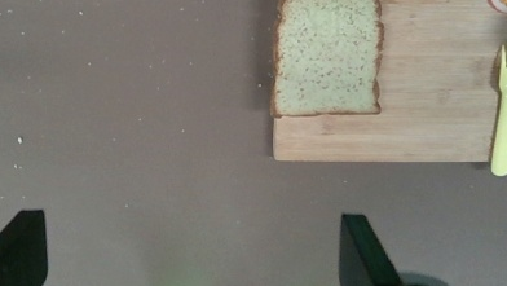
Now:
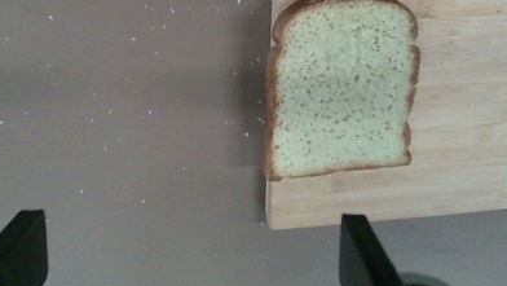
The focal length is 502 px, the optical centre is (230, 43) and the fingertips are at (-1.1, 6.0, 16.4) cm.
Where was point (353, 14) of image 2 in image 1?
out of view
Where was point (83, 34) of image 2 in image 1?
[147, 4]
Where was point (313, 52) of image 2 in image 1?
[304, 22]
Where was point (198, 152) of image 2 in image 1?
[224, 95]
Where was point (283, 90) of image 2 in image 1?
[283, 48]
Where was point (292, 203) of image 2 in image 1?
[292, 140]
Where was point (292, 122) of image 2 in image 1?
[290, 73]
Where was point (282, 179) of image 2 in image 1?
[282, 116]
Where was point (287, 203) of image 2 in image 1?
[288, 140]
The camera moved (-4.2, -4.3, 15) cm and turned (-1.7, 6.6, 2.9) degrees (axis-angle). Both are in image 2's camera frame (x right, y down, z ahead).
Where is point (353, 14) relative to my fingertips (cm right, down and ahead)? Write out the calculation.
Match in image 1: out of view, so can't triangulate
Estimated depth ≈ 33.7 cm
Right of the camera = (x - centre x) · depth / focal length = (353 - 230) · 33.7 / 502 = 8.3 cm
Down from the camera = (y - centre y) · depth / focal length = (14 - 43) · 33.7 / 502 = -1.9 cm
Offset = (right, down, depth) - fingertips = (8.3, -1.9, 33.7) - (-1.1, 6.0, 16.4) = (9.4, -7.9, 17.3) cm
Is that point where the fingertips would close? no
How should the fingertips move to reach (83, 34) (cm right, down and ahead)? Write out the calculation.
Match in image 1: (147, 4)
Lens distortion: small
Without the rotation = (147, 4) rotated by (1.7, -6.6, -2.9) degrees = (84, -6)
Parallax in y = -6 - 34 = -40 px
Pixels from centre = -6 - 43 = -49 px
Depth = (focal length · move down - pixels from centre · move ahead) / parallax = (502 · (-4.3) - (-49) · 15) / (-40) = (-2158.6 - (-735)) / (-40) = -1423.6 / (-40) = 35.6 cm
Right of the camera = (x - centre x) · depth / focal length = (83 - 230) · 35.6 / 502 = -10.4 cm
Down from the camera = (y - centre y) · depth / focal length = (34 - 43) · 35.6 / 502 = -0.6 cm
Offset = (right, down, depth) - fingertips = (-10.4, -0.6, 35.6) - (-1.1, 6.0, 16.4) = (-9.3, -6.6, 19.2) cm
Is that point where the fingertips would close? no
